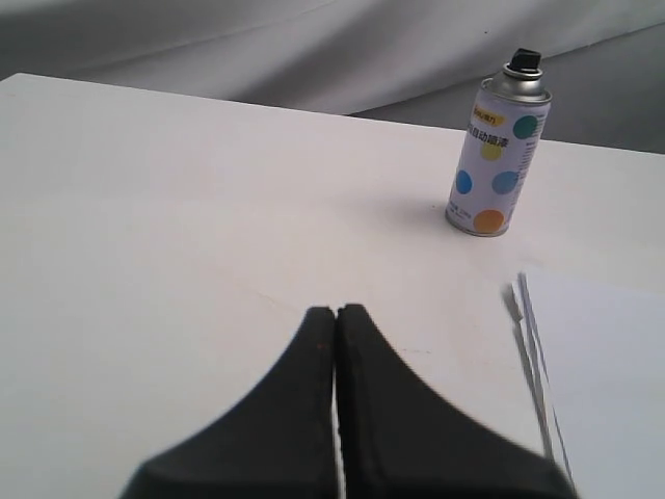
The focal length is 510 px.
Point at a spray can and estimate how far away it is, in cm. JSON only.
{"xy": [511, 106], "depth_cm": 40.8}
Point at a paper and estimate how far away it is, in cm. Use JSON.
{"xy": [592, 337], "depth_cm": 37.1}
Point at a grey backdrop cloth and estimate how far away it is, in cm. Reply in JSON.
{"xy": [328, 56], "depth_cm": 89.2}
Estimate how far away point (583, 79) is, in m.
0.91
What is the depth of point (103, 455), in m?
0.27
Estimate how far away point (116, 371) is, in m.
0.32
